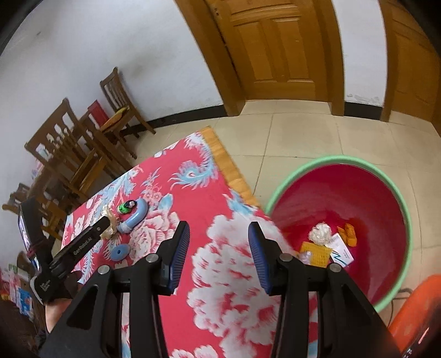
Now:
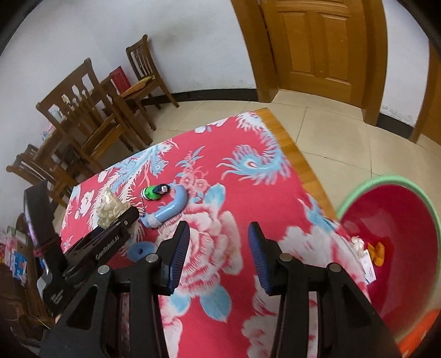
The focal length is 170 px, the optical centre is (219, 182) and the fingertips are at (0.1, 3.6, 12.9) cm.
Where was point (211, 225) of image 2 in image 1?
[163, 224]
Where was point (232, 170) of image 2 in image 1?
[178, 182]
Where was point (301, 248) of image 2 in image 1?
[226, 231]
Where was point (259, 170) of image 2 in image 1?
[196, 178]
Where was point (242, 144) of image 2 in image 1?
[186, 160]
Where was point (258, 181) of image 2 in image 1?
[195, 186]
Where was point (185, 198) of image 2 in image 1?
[146, 208]
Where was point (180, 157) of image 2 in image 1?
[144, 179]
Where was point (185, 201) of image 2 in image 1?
[146, 210]
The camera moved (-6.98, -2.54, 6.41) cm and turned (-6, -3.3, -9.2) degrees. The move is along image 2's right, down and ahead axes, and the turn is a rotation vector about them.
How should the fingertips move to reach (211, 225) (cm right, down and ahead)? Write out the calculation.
In image 1: (163, 224)
Lens distortion: too large to triangulate
Depth ≈ 19.3 cm
Right of the camera = (x - centre x) × depth / focal length = (211 - 219) × 19.3 / 170 = -0.9 cm
Down from the camera = (y - centre y) × depth / focal length = (225 - 182) × 19.3 / 170 = 4.9 cm
Offset = (right, down, depth) - fingertips = (-0.9, 4.9, 19.3) - (0.1, 3.6, 12.9) = (-1.0, 1.3, 6.4) cm
Between the fingers? no
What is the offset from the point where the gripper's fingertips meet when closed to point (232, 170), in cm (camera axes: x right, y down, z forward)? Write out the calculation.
In image 1: (178, 182)
Lens distortion: small
Corrected for the turn = (178, 182) rotated by (6, 3.3, 9.2) degrees = (190, 159)
Disparity in x = 190 - 232 = -42 px
Pixels from centre = 190 - 219 = -29 px
Depth = (focal length × move right - pixels from centre × move ahead) / disparity = (170 × (-6.98) - (-29) × 6.41) / (-42) = (-1186.6 - (-185.89)) / (-42) = -1000.71 / (-42) = 23.8 cm
Right of the camera = (x - centre x) × depth / focal length = (232 - 219) × 23.8 / 170 = 1.8 cm
Down from the camera = (y - centre y) × depth / focal length = (170 - 182) × 23.8 / 170 = -1.7 cm
Offset = (right, down, depth) - fingertips = (1.8, -1.7, 23.8) - (0.1, 3.6, 12.9) = (1.7, -5.3, 10.9) cm
Between the fingers? no
